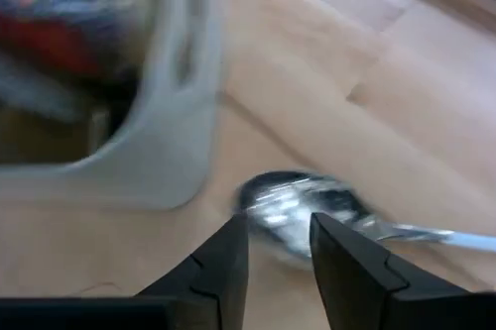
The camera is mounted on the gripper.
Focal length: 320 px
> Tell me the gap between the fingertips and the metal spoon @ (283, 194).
Around 3.6 centimeters, I'd say.
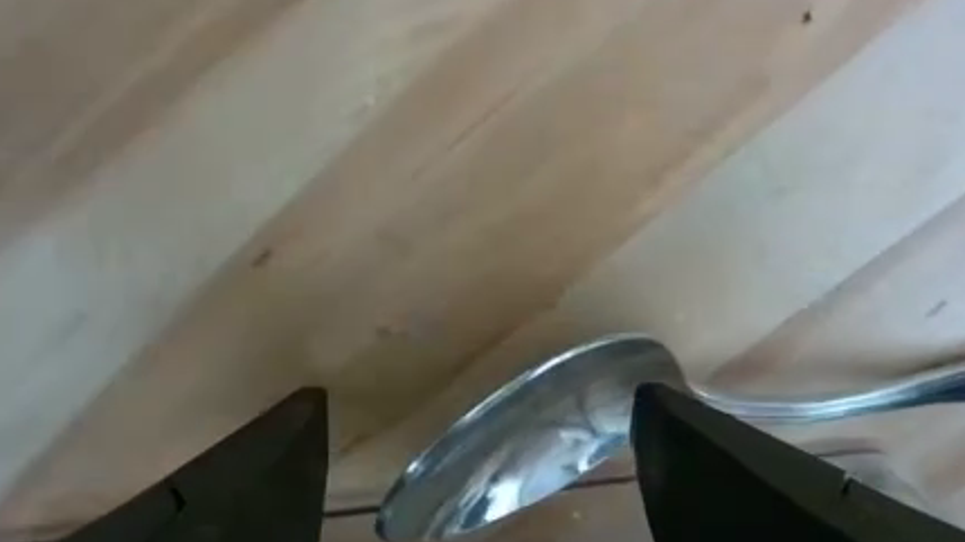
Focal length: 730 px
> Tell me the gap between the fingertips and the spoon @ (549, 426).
Around 1.4 centimeters, I'd say.
